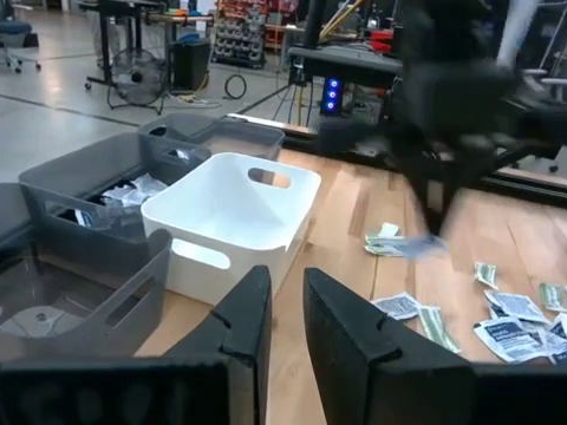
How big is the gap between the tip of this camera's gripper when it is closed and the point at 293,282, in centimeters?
31.2

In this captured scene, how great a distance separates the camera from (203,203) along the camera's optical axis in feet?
1.551

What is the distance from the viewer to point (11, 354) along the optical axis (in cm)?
21.9

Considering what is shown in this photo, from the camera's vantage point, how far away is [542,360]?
370 mm

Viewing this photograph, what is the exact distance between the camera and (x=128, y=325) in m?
0.275

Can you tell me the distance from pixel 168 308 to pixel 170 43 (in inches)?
152.46

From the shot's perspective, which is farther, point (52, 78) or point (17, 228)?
point (52, 78)

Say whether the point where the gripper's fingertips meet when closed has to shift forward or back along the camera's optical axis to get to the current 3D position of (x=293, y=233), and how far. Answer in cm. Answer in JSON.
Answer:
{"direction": "forward", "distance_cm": 25.4}

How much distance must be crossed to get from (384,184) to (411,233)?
15.8 centimetres

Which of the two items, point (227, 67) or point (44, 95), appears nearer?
point (44, 95)

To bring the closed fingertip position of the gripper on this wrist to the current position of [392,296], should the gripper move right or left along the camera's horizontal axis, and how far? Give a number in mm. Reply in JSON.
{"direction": "right", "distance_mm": 116}

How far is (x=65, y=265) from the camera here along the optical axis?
1.234 ft

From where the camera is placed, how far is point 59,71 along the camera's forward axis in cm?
424.3

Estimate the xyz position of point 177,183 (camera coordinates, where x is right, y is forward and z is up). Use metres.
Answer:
(-0.115, 0.410, 0.031)

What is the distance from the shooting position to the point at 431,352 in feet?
0.208

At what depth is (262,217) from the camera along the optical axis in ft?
1.692

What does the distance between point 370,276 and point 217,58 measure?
4656 millimetres

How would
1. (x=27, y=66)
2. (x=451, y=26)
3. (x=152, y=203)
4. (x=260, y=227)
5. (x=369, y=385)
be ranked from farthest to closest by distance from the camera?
(x=27, y=66) → (x=260, y=227) → (x=152, y=203) → (x=451, y=26) → (x=369, y=385)

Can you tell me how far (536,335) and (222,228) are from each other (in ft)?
1.187

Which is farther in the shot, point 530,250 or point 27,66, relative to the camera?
point 27,66

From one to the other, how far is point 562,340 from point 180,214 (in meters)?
0.411

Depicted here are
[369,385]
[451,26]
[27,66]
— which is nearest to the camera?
[369,385]

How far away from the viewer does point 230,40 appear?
447.9cm

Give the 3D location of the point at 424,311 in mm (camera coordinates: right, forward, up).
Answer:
(146, 407, -103)

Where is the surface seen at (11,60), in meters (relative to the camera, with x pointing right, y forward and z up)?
(-3.130, 4.154, 1.748)

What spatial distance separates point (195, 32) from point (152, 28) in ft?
1.519

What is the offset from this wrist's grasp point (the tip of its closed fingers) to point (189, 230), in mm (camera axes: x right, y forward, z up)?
(-83, 216, 4)
